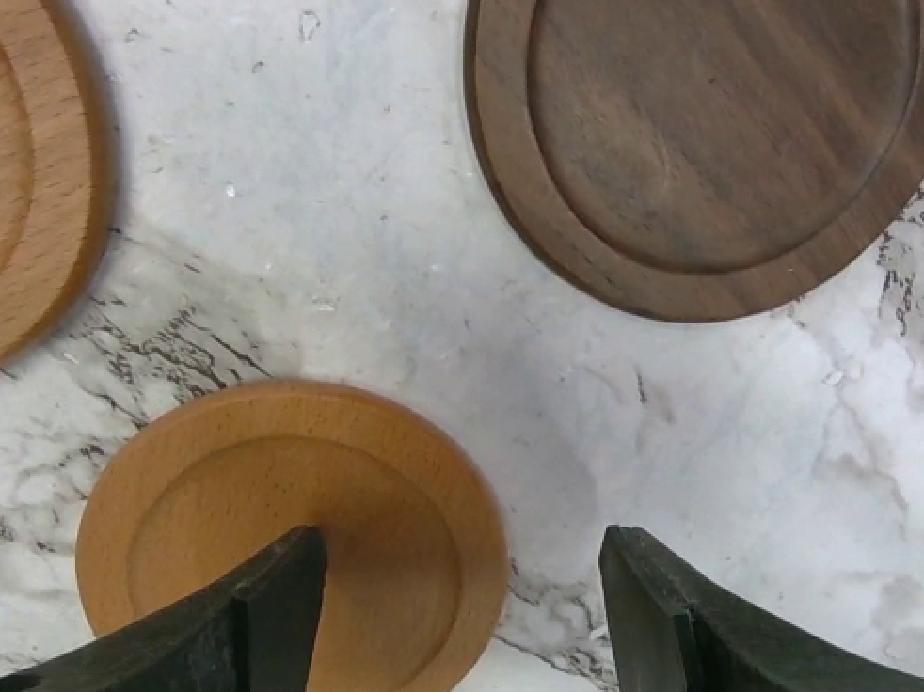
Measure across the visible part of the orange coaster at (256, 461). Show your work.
True size ≈ 8.9 cm
Edges: (121, 451), (484, 646)
Apparent size = √((484 - 121)² + (646 - 451)²) = 412 px
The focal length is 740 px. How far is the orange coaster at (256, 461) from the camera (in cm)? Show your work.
Depth = focal length × true size / apparent size = 740 × 8.9 / 412 = 16.0 cm
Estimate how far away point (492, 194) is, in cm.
13.7
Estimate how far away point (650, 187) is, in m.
0.13
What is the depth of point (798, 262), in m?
0.14
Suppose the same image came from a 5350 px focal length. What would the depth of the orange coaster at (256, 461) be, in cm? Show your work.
Depth = focal length × true size / apparent size = 5350 × 8.9 / 412 = 115.6 cm
